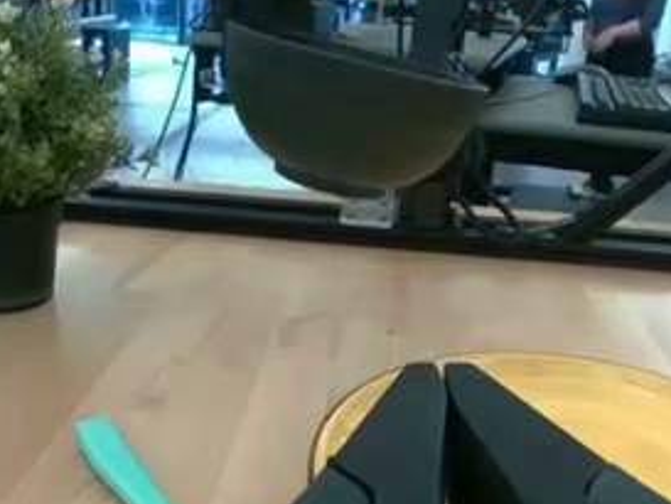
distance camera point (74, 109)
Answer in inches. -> 20.3 in
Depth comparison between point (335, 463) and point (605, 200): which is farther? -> Point (605, 200)
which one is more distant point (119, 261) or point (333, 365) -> Point (119, 261)
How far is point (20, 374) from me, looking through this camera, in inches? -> 19.2 in
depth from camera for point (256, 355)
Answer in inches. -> 20.9 in
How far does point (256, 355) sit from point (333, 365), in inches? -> 2.0 in
